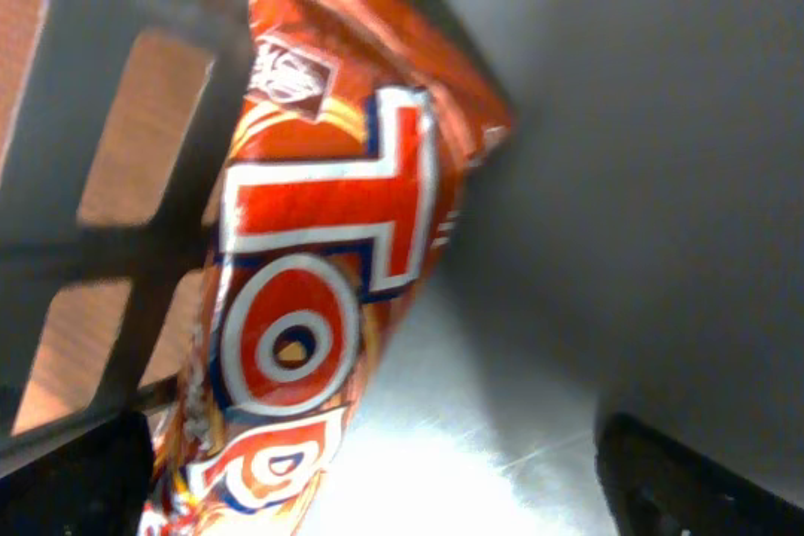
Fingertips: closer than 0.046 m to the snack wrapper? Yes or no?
no
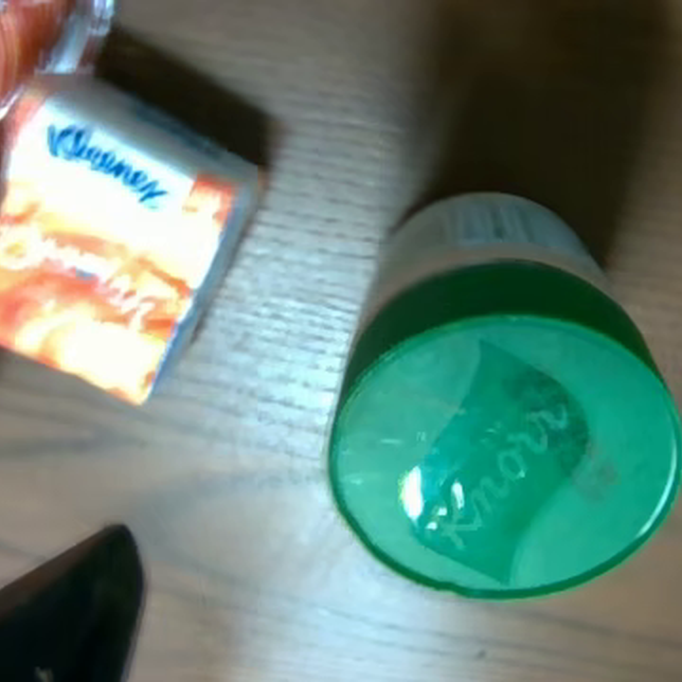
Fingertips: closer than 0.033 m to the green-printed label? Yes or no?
yes
